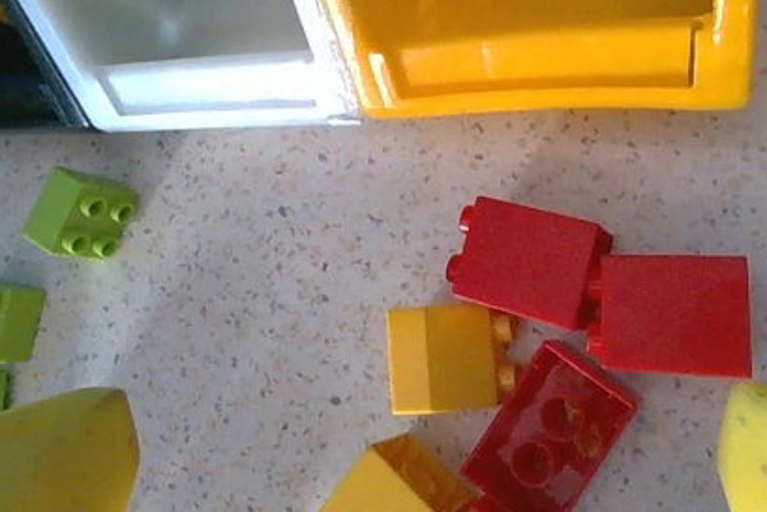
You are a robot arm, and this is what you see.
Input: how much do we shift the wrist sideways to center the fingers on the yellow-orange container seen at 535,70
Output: Right 3.4 centimetres.
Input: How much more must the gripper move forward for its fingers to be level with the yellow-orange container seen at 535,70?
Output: Roughly 14.1 centimetres.
